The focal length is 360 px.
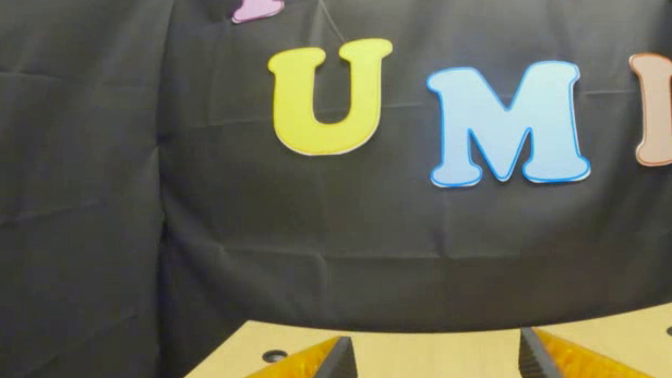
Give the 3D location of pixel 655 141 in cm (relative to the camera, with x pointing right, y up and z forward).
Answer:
(58.3, 10.3, 44.2)

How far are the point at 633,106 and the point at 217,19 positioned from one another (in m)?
0.89

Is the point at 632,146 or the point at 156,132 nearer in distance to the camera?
the point at 632,146

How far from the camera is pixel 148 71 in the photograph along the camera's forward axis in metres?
0.72

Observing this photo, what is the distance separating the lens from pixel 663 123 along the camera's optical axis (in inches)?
16.93

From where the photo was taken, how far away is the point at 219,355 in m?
0.50

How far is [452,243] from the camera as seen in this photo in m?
0.57

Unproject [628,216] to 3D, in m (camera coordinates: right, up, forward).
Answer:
(0.543, -0.065, 0.485)

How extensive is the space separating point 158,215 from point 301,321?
43.2 centimetres

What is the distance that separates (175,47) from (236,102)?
10.17 inches

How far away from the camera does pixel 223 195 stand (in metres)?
0.69

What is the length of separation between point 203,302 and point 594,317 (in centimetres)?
86.7

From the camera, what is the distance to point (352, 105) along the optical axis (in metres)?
0.60

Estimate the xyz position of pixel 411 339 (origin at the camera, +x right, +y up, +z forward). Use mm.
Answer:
(107, -275, 503)

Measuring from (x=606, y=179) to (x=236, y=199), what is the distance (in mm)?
710

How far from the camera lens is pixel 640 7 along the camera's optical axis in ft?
1.36

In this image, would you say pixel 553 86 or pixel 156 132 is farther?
pixel 156 132

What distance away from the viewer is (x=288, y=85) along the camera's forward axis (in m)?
0.63

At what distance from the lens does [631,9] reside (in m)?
0.42

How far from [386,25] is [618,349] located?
0.77 metres

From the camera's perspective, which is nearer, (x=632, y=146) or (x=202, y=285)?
(x=632, y=146)
